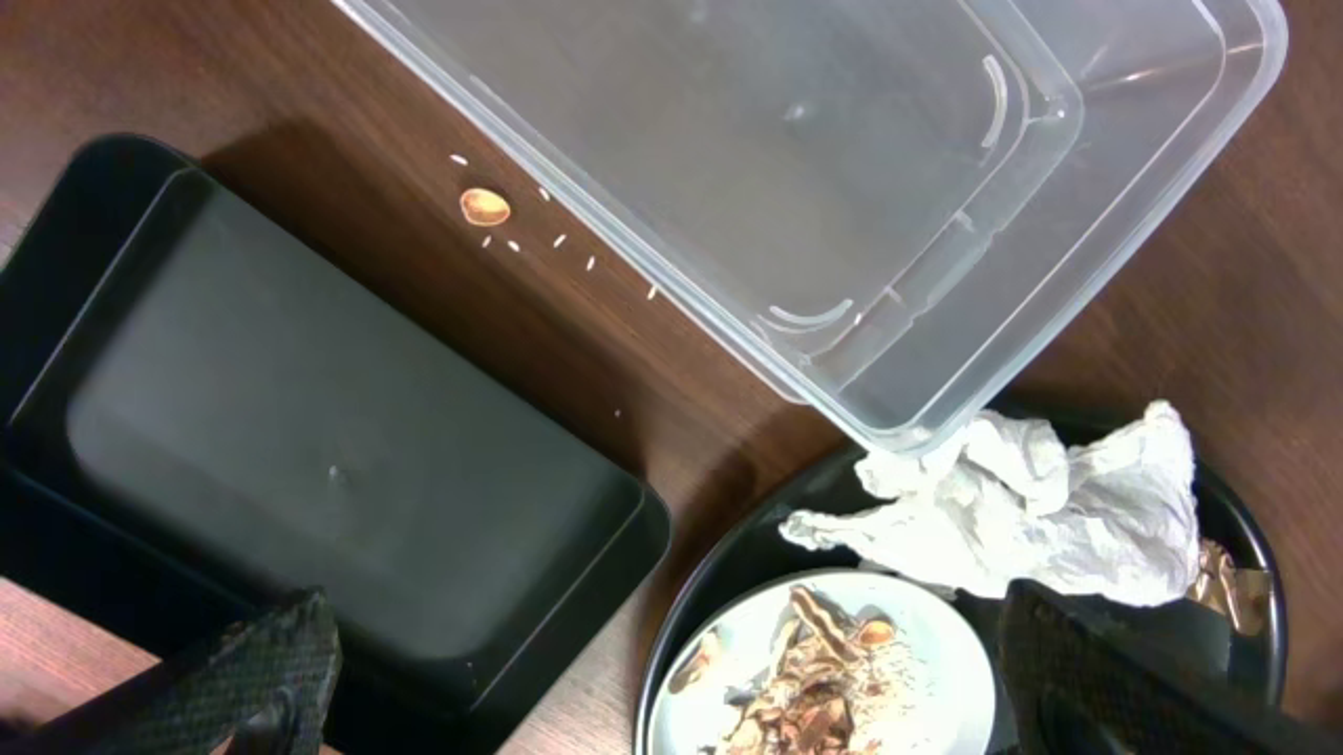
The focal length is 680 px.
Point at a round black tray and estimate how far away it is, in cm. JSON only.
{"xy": [752, 556], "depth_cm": 34.6}
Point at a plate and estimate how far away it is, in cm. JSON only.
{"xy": [949, 712], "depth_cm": 37.4}
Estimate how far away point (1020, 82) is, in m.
0.302
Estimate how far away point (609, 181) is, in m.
0.297
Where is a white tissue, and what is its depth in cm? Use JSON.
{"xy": [1018, 506], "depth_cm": 31.7}
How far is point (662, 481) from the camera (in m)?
0.337
